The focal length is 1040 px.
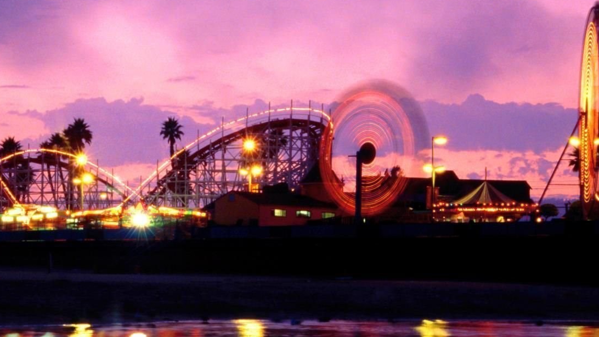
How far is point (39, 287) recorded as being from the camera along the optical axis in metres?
32.6

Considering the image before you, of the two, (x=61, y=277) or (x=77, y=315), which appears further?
(x=61, y=277)

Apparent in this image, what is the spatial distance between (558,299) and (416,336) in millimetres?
12272

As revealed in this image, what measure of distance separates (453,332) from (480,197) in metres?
51.0

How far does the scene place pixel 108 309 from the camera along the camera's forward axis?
28.4 meters

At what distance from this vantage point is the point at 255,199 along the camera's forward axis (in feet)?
235

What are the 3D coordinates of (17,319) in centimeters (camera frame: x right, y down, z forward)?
(-703, 377, 2534)

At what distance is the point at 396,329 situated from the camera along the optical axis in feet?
83.4

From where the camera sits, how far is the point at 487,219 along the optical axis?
7139 cm

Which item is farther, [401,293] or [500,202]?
[500,202]

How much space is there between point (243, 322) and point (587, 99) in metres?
33.8

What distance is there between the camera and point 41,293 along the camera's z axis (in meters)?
31.0

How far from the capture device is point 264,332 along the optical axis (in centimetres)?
2364

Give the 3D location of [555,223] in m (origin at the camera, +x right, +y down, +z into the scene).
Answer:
(11.47, 2.48, 47.56)

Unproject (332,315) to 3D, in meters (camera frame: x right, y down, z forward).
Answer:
(0.91, 4.11, 29.00)

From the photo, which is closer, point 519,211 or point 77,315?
point 77,315

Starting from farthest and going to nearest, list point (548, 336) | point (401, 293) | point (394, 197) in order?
point (394, 197)
point (401, 293)
point (548, 336)

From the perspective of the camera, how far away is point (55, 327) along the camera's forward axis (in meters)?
24.2

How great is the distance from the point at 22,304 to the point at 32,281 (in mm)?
7898

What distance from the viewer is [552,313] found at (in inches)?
1223

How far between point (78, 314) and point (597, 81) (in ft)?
119

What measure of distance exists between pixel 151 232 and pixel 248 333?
117 ft

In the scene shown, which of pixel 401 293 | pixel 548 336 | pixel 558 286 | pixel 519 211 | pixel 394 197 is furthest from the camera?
pixel 519 211
